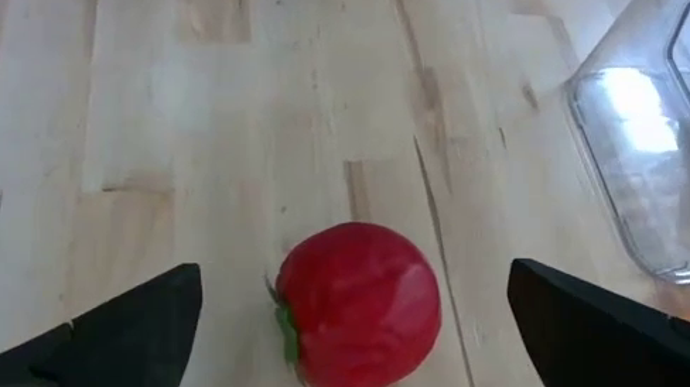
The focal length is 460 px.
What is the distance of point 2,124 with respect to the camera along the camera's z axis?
0.219 meters

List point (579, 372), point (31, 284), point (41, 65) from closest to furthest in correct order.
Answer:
point (579, 372) → point (31, 284) → point (41, 65)

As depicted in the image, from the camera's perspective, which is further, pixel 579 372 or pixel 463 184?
pixel 463 184

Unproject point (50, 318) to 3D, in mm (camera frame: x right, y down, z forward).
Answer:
(-126, 54, 188)

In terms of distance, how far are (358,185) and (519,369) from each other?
12.0 cm

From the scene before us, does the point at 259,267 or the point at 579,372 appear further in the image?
the point at 259,267

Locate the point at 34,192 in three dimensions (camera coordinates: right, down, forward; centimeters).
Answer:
(-14.6, 0.0, 20.8)

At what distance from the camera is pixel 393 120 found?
26.8 cm

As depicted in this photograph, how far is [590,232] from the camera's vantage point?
0.263 metres

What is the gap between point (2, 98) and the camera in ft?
0.738

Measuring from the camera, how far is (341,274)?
16.1cm

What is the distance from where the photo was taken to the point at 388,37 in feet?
0.967

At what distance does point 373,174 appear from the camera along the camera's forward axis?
25.0 cm

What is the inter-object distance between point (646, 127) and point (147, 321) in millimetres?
280

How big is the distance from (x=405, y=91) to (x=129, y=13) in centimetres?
16.7

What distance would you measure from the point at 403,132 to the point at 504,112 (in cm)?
6.9

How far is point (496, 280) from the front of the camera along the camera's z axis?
0.238 m

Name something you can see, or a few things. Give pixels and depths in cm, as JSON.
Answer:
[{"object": "strawberry", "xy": [358, 308], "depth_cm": 15.5}]
